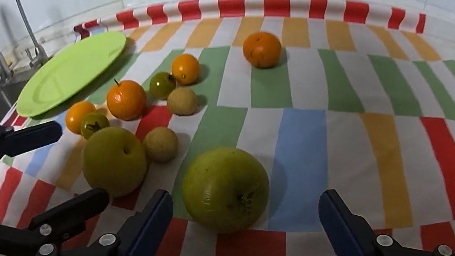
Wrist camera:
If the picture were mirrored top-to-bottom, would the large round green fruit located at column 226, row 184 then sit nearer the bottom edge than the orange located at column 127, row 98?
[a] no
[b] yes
a
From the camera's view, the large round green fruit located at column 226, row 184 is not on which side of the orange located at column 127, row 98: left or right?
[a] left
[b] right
a
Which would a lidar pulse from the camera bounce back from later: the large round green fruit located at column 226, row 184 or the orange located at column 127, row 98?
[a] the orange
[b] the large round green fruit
a
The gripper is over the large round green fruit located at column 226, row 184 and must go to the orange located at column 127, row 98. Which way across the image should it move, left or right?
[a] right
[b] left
b
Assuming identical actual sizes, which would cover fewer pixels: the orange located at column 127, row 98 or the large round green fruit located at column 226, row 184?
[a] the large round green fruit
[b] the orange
b
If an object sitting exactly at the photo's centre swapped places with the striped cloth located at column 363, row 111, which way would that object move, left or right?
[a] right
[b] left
a
